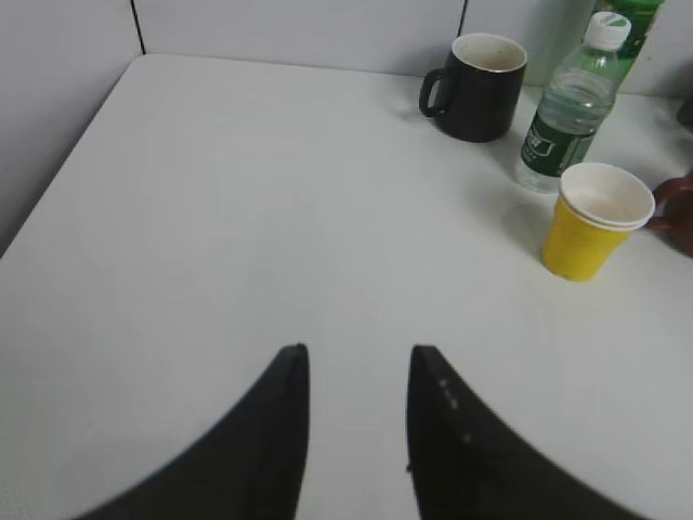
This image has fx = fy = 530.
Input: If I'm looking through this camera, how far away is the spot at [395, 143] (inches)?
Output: 22.9 inches
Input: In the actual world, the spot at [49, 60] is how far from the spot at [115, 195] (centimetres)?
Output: 16.4 centimetres
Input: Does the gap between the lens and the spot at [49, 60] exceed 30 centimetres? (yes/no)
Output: yes
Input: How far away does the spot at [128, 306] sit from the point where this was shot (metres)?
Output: 0.411 metres
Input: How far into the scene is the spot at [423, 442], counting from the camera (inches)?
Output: 4.0 inches
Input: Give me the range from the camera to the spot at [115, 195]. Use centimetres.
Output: 49.4 centimetres
